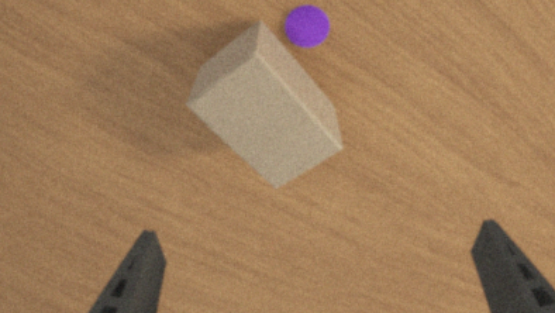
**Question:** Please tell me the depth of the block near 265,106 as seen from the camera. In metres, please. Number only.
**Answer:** 0.186

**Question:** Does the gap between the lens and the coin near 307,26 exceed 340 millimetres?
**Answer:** no

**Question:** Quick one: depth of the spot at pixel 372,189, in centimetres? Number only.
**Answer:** 28.0

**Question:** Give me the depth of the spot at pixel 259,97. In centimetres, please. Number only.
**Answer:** 18.3

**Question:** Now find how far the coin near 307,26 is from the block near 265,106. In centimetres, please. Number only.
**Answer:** 5.4

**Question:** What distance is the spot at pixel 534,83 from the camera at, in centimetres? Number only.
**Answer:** 22.5

